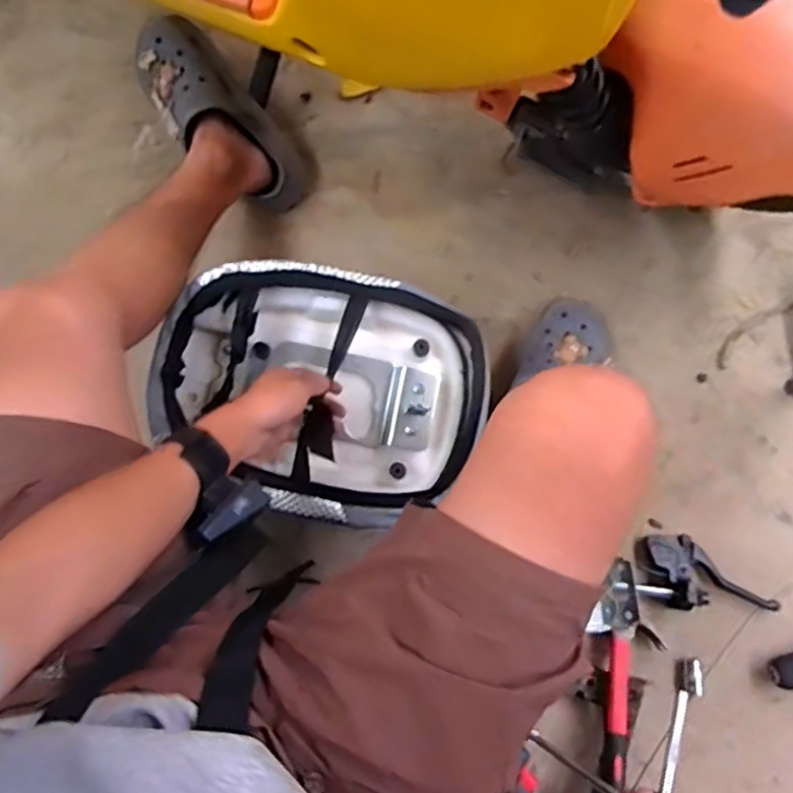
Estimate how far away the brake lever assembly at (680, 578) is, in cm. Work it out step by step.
Opposite edges: (641, 596), (773, 599)
Actual size ≈ 15.7 cm
Size in pixels = √((773 - 641)² + (599 - 596)²) = 132 px
Focal length ≈ 640 px
Distance = focal length × actual size / size in pixels = 640 × 15.7 / 132 = 76.1 cm
